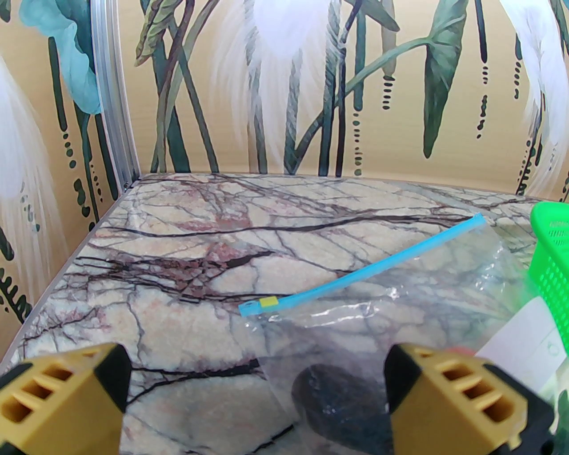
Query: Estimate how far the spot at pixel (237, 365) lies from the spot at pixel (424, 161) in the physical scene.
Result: 42.7 cm
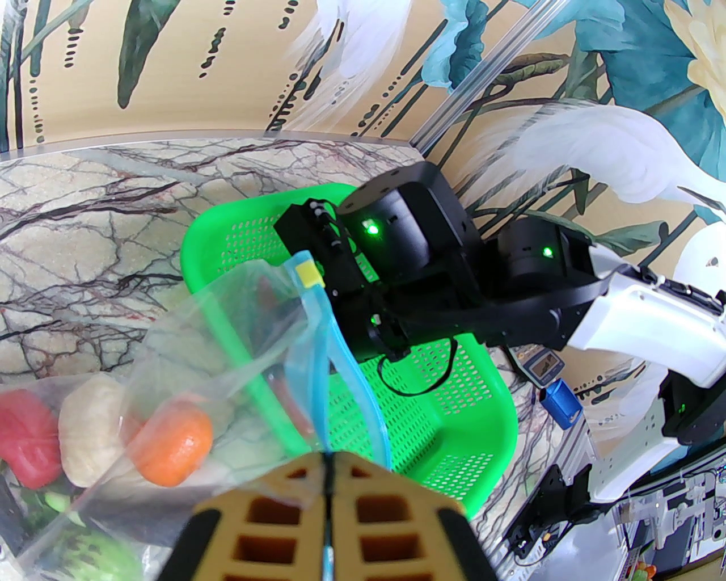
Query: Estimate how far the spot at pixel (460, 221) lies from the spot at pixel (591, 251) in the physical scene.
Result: 10.2 cm
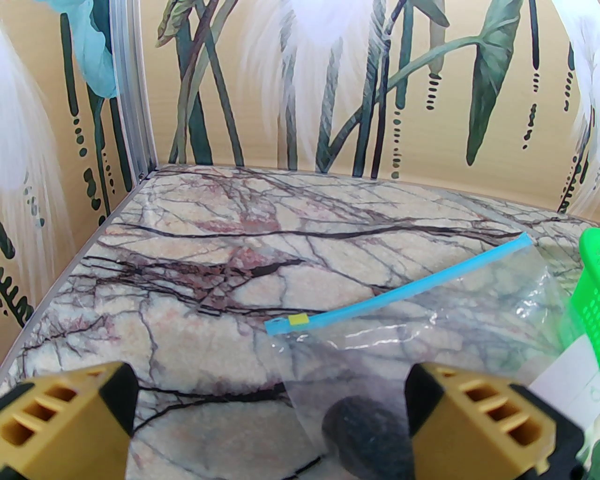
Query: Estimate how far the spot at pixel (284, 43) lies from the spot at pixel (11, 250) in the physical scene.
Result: 41.4 cm
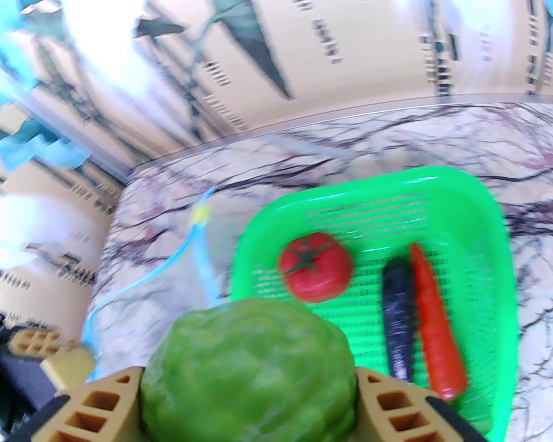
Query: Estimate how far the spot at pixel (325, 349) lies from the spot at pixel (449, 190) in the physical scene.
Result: 22.3 cm
